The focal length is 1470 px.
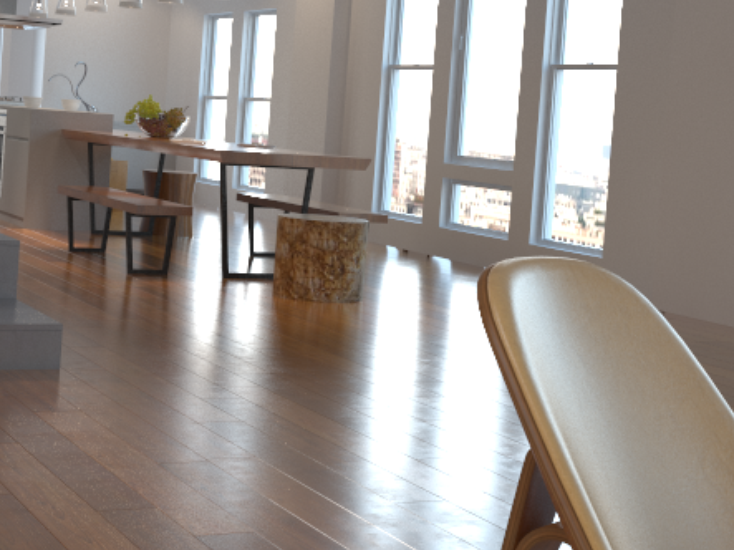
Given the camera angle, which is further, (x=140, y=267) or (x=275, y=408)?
(x=140, y=267)

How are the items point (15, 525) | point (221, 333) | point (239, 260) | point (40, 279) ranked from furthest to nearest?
point (239, 260), point (40, 279), point (221, 333), point (15, 525)

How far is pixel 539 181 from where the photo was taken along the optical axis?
30.5 feet

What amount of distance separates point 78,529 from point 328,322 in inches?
138

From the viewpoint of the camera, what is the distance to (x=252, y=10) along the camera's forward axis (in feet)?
43.1

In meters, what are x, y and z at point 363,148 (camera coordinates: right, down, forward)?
(-0.03, -0.97, 11.22)

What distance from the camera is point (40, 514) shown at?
322cm

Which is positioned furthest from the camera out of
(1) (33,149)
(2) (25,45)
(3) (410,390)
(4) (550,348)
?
(2) (25,45)

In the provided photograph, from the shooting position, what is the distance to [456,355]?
592cm

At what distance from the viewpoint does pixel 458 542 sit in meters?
3.28

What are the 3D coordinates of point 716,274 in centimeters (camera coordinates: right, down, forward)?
(179, -1, 765)

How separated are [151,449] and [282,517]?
67cm

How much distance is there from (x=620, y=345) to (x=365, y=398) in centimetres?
287

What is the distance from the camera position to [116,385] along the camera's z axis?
4.73 m

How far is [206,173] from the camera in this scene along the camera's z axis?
14169 millimetres

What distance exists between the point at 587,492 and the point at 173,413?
2.79 meters

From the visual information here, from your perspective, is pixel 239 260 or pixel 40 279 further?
pixel 239 260

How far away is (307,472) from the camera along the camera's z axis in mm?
3786

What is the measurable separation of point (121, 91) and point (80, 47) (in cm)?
62

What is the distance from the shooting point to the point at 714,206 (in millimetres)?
7657

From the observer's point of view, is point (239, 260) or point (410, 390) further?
point (239, 260)

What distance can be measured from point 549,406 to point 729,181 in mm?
6067

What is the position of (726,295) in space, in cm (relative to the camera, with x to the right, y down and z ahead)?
(182, 10, 759)
